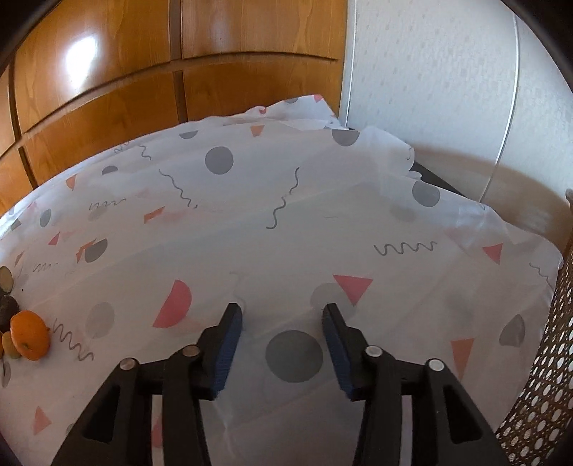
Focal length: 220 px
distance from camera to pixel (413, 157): 24 cm
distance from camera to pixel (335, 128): 34 cm
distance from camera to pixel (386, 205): 21 cm
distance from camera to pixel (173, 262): 15 cm
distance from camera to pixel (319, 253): 16 cm
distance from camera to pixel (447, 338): 11 cm
